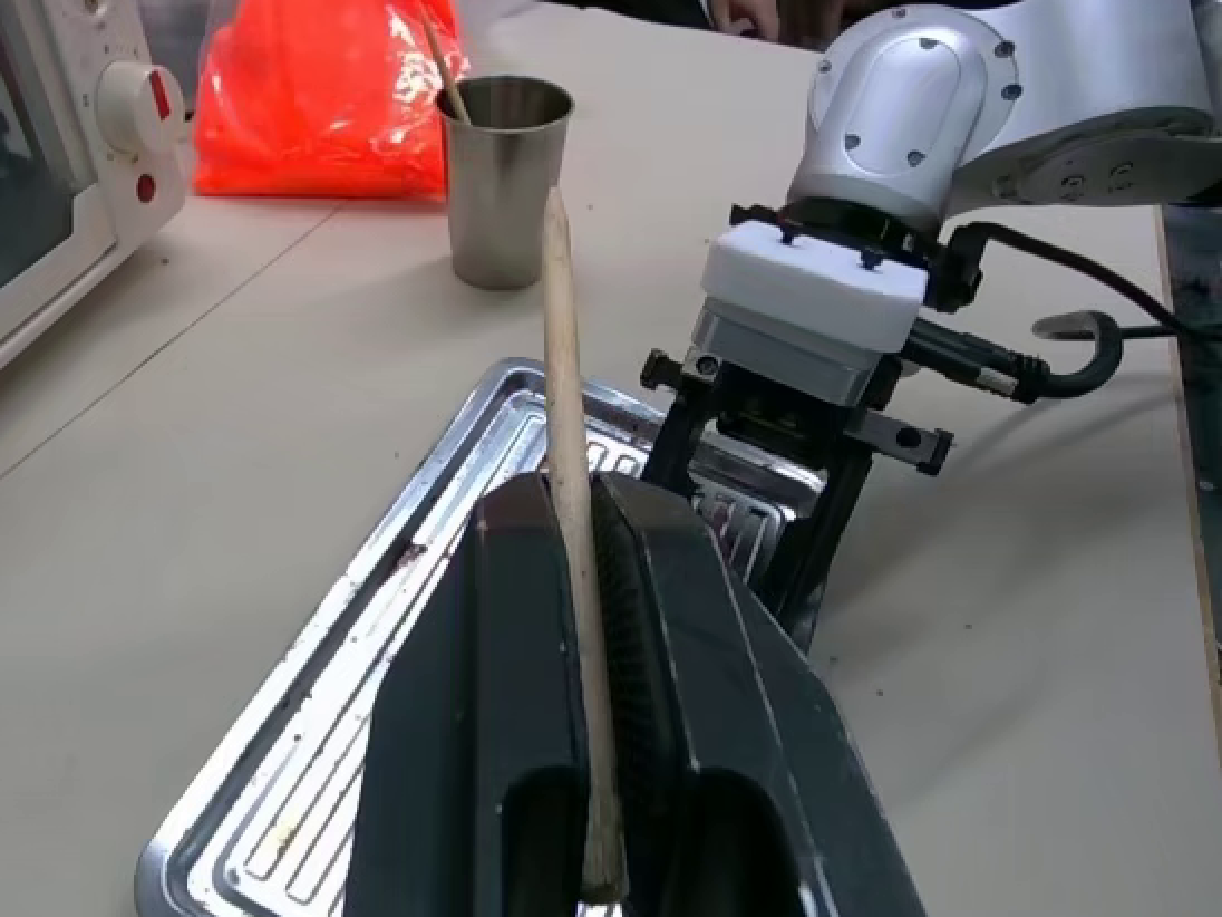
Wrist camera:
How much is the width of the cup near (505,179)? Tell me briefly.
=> Maybe 0.051 meters.
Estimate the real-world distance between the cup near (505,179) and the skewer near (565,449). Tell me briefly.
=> roughly 0.327 meters
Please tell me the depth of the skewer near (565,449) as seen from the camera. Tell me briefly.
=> Roughly 0.098 meters.
